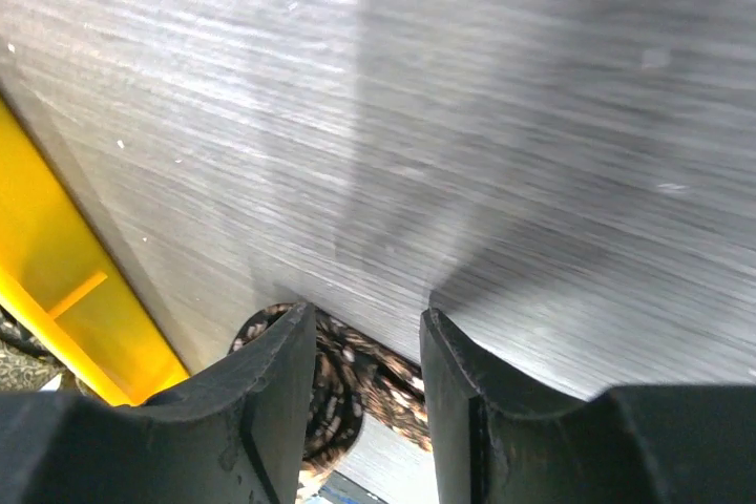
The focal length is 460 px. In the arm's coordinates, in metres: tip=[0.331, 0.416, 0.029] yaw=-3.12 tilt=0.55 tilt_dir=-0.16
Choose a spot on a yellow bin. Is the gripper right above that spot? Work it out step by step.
Yellow bin: pixel (15, 233)
Spot straight below the gripper: (384, 289)
Gap right in the picture ≈ -0.202 m
Gap up in the picture ≈ -0.039 m, ignoring height (the point only appears above the landing spot because of the viewpoint)
Picture right, in the arm's axes = (cos(yaw), sin(yaw)) = (cos(-3.12), sin(-3.12)) = (-1.000, -0.022)
Picture up, in the arm's axes = (-sin(yaw), cos(yaw)) = (0.022, -1.000)
Move = gap right * picture right + gap up * picture up = -0.202 * (-1.000, -0.022) + (-0.039) * (0.022, -1.000) = (0.201, 0.043) m
Goal = tip + move = (0.331, 0.416) + (0.201, 0.043) = (0.532, 0.459) m
Distance to move = sqrt(0.201^2 + 0.043^2) = 0.206 m
Lined up (within 0.02 m)? 0.206 >= 0.02, so no
